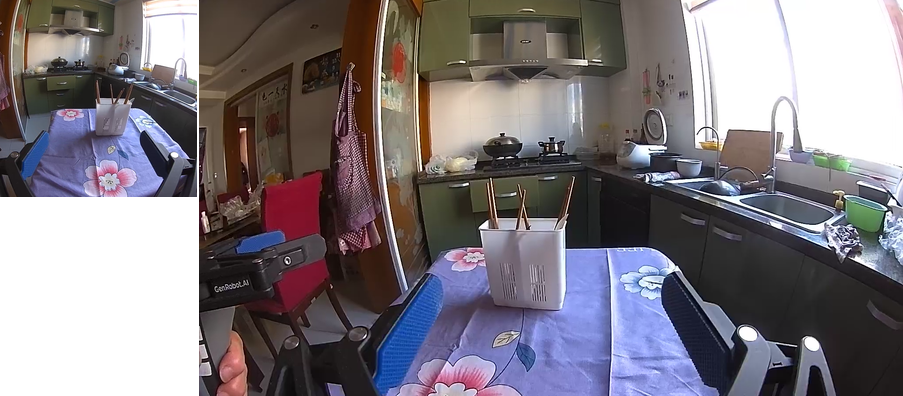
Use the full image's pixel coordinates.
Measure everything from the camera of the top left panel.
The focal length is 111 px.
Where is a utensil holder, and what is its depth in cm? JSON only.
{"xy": [112, 117], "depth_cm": 44.1}
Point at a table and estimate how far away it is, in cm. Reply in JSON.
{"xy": [77, 145], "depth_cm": 40.9}
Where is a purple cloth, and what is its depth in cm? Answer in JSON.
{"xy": [77, 156], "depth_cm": 35.7}
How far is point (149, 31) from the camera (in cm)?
147.6
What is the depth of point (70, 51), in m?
2.19
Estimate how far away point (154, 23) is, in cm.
134.3
